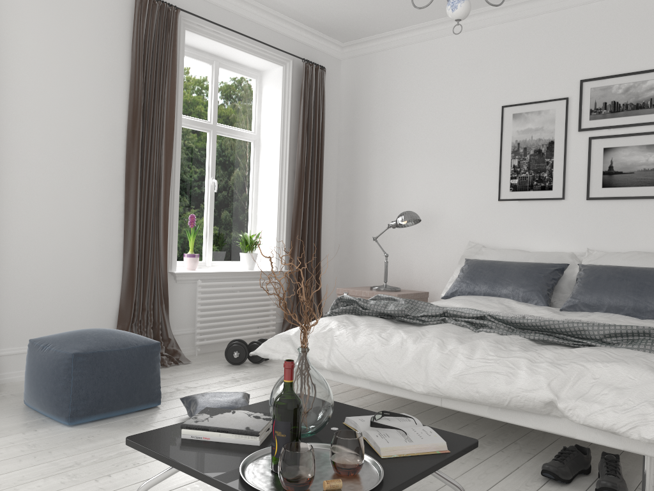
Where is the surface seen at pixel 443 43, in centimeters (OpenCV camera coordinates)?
(107, -186, 522)

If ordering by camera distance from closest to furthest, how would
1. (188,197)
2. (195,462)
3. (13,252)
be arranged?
(195,462) → (13,252) → (188,197)

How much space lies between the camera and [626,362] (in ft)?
7.32

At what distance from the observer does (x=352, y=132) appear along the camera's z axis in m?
5.87

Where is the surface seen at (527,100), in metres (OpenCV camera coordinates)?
(1.67, -1.21, 4.71)

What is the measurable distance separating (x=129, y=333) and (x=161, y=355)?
3.43ft

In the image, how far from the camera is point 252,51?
5.07m

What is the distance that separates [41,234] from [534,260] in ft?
11.6

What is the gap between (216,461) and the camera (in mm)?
1606

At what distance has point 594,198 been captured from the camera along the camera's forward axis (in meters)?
4.34

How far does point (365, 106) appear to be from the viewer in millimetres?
5777

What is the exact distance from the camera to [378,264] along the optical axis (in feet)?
18.5

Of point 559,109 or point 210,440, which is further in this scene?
point 559,109

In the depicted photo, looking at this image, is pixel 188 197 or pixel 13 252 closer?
pixel 13 252

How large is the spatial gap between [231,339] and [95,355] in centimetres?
201

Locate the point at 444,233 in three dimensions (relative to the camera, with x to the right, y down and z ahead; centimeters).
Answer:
(107, -11, 517)

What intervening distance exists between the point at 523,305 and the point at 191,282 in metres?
2.55

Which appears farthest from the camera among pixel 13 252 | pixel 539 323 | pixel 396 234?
pixel 396 234

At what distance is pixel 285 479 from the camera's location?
1.42m

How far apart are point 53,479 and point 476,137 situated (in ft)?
13.5

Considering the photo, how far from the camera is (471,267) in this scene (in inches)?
174

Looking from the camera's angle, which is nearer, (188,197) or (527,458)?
(527,458)

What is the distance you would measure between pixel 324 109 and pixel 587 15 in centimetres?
244
